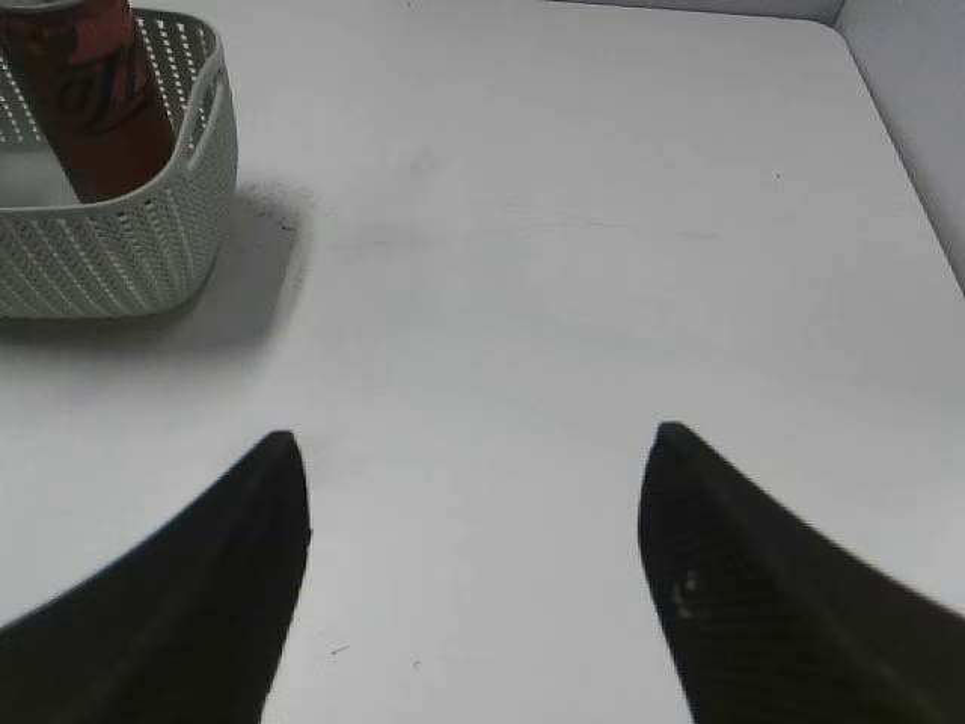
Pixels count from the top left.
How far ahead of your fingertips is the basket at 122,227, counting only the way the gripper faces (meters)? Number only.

0.202

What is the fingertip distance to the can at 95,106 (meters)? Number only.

0.285

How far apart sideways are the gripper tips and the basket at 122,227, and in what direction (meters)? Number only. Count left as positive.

0.142

